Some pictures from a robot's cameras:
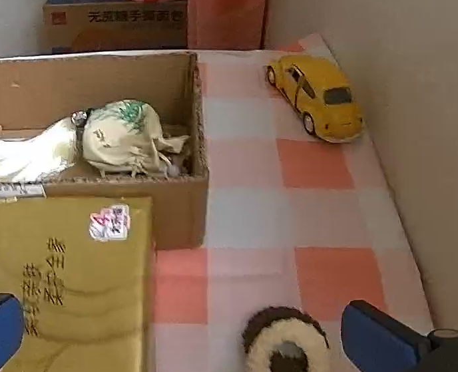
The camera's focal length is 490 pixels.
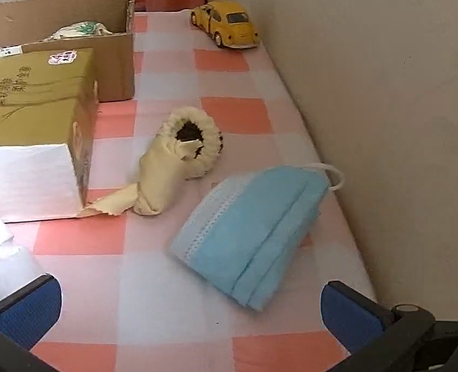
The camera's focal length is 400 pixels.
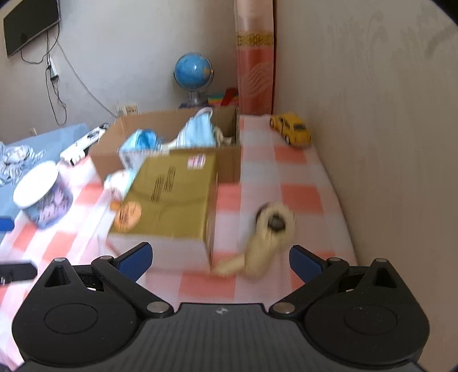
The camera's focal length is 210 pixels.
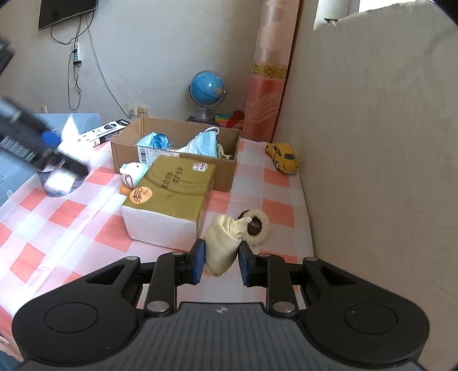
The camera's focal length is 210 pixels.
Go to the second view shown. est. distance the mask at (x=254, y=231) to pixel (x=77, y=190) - 104 millimeters
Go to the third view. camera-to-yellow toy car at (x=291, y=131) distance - 370 millimeters
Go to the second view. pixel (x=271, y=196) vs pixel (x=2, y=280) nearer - pixel (x=2, y=280)
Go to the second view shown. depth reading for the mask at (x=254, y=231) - 204 millimeters
